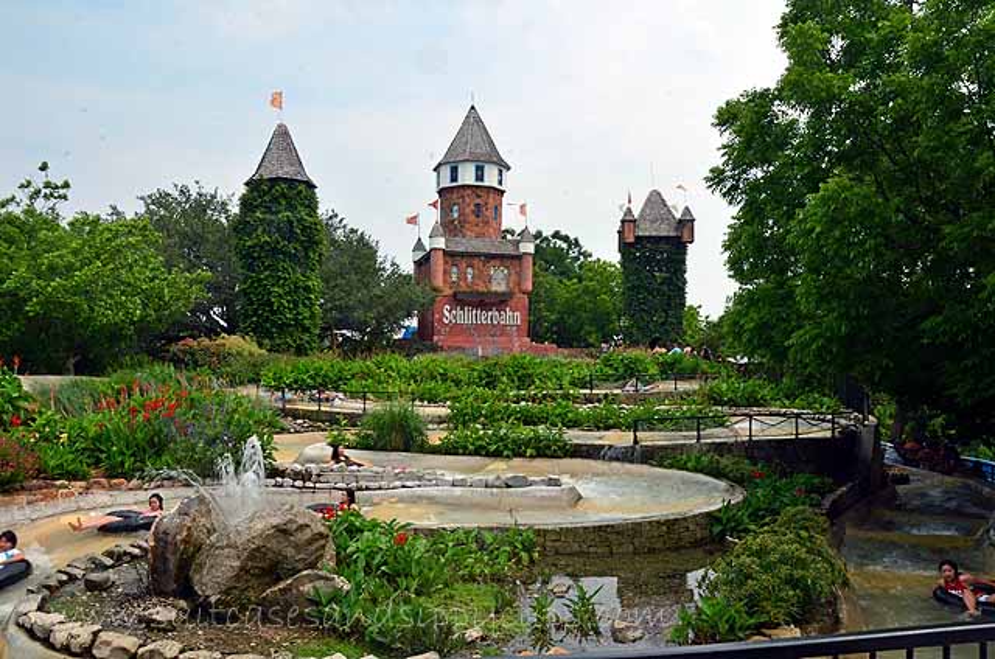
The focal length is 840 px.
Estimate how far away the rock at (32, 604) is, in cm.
659.4
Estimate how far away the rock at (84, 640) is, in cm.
586.1
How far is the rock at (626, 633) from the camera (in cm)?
733.6
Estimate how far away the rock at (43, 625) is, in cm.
616.8
